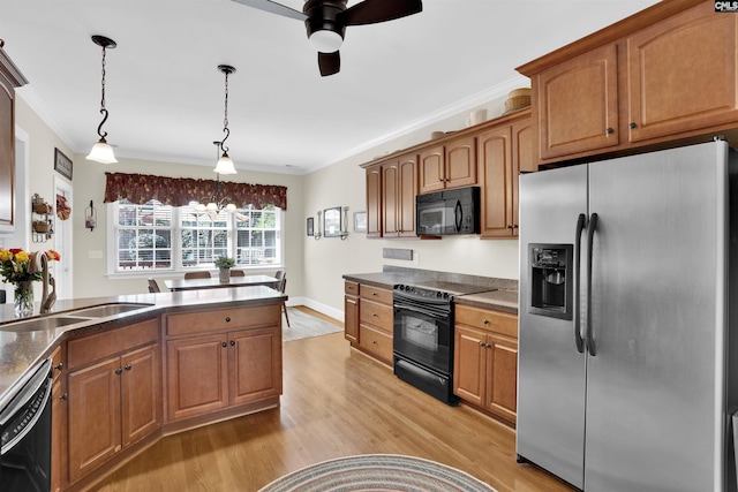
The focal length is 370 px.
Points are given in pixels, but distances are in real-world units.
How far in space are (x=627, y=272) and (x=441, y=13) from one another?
1.84 metres

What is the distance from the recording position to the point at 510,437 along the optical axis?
8.49 ft

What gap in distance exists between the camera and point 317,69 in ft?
10.2

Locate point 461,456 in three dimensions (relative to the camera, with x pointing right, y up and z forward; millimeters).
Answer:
(590, -1341, 2365)

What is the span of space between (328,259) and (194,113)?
3.29 m

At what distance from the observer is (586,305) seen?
1890 mm

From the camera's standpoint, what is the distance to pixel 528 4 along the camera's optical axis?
2.22 metres

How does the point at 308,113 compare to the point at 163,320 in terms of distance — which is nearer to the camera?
the point at 163,320

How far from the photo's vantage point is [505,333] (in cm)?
260

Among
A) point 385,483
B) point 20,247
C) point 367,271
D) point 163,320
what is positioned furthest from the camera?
point 367,271

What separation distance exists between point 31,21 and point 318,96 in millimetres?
2111

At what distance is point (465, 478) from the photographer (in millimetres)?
2146

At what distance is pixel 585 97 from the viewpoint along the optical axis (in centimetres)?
206

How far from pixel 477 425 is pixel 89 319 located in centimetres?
266

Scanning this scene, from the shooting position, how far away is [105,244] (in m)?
5.84

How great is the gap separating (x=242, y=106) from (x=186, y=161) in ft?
9.98

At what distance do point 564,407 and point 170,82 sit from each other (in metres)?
3.91

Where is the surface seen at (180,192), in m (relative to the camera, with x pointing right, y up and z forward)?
(-3.20, 0.90, 6.31)

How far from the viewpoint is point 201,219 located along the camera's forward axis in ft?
21.7

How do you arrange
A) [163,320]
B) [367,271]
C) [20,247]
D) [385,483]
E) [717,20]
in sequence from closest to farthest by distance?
[717,20], [385,483], [163,320], [20,247], [367,271]

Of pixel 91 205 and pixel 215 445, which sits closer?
pixel 215 445

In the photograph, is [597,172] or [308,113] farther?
[308,113]

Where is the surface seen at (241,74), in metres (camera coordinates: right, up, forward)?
(-1.08, 1.46, 3.17)
